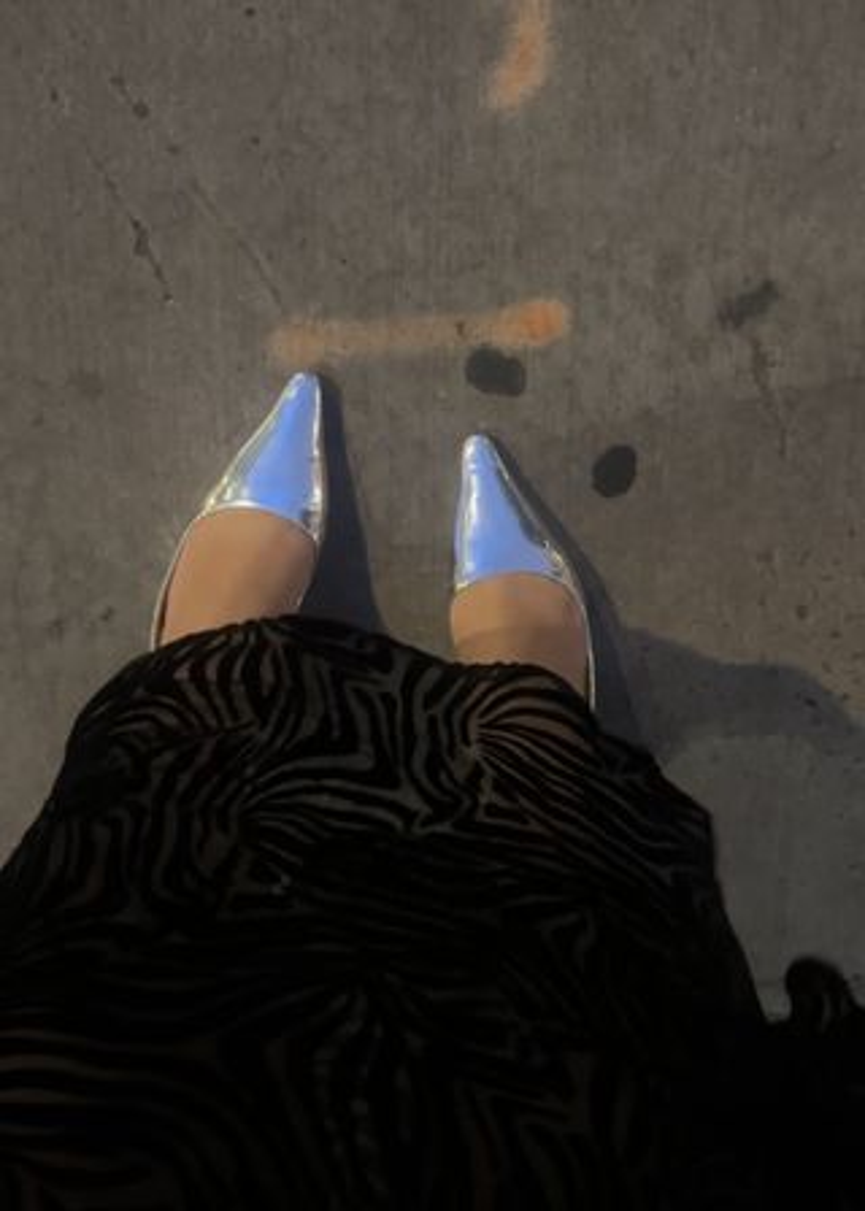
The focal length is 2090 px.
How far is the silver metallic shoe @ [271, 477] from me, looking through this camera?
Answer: 4.3 ft
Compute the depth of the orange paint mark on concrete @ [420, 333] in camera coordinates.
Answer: 4.3 ft
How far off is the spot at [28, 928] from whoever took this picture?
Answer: 3.2 ft
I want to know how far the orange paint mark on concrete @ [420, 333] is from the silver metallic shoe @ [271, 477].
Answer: 0.4 ft
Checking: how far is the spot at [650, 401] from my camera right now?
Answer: 4.3 ft
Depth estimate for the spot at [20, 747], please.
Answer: 4.4 ft
